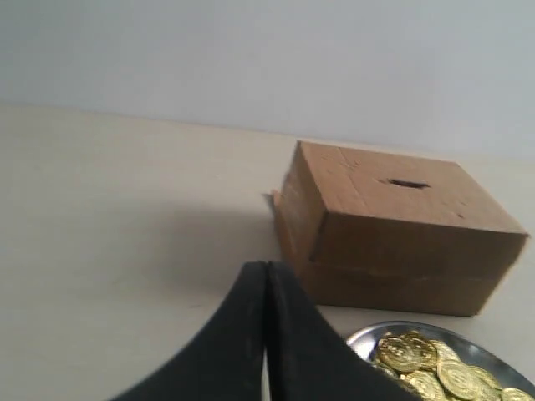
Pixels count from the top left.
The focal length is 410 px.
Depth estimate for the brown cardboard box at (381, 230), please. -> 0.347 m
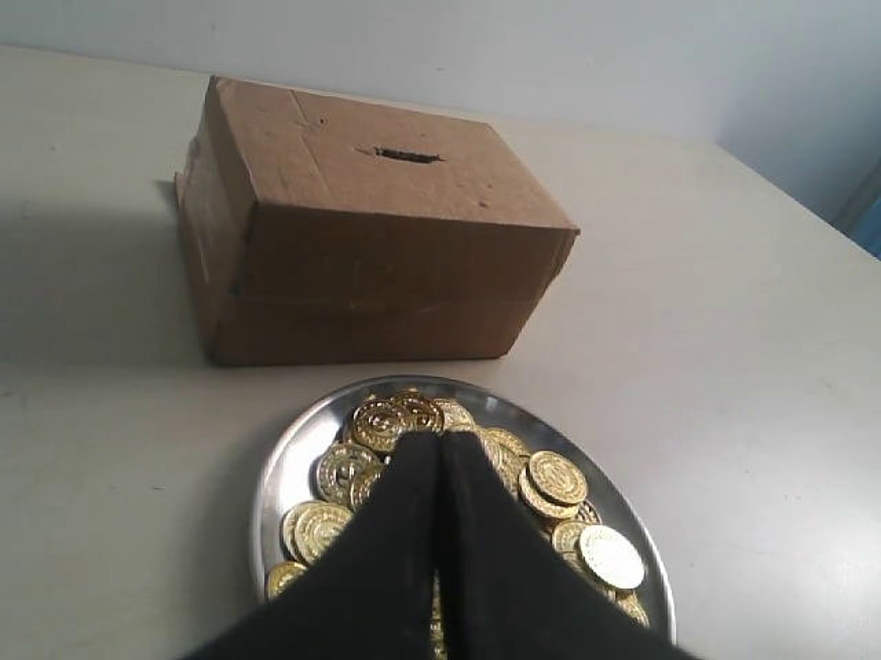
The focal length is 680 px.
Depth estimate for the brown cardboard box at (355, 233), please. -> 0.332 m
